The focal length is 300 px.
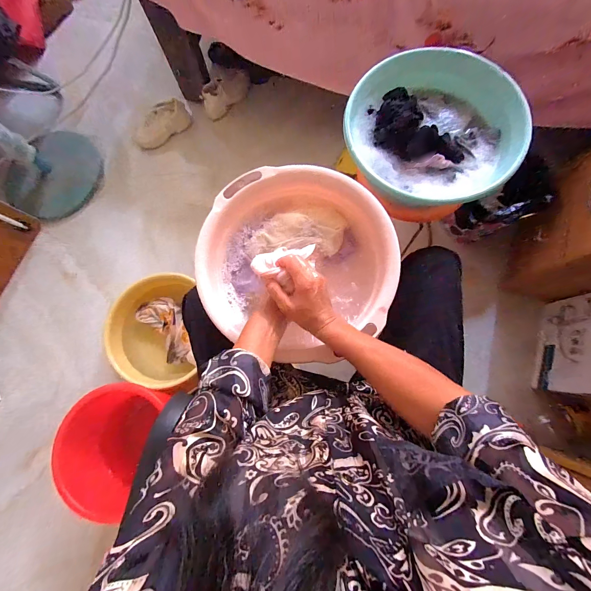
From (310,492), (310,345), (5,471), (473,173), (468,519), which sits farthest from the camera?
(5,471)

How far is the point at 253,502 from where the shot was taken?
23.2 centimetres

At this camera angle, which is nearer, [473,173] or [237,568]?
[237,568]

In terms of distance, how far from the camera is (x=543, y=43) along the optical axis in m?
0.746

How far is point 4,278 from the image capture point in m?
1.178

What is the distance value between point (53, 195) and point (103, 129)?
0.337 metres

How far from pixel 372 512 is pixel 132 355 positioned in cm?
98.8

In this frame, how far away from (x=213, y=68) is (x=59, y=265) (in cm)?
97.9

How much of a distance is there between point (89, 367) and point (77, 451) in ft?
1.301

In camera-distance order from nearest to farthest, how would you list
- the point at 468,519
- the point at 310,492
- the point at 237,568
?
the point at 237,568
the point at 468,519
the point at 310,492

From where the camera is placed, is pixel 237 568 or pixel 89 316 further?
pixel 89 316

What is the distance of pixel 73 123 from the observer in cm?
130.6

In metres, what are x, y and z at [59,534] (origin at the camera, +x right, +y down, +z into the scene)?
(-0.837, 0.848, 1.073)

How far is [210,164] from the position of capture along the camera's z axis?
131.6cm

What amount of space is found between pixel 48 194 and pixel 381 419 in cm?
146.4

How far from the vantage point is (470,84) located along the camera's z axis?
0.636 meters

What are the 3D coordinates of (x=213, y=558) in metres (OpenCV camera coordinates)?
(-0.052, 0.167, 0.192)

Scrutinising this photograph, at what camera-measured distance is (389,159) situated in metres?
0.637

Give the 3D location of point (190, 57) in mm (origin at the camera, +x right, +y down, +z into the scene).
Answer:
(-403, -919, 1165)

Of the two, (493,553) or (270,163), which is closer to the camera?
(493,553)

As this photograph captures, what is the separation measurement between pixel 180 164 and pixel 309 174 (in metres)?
0.970

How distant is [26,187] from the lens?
115.9 centimetres

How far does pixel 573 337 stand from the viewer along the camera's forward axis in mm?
909
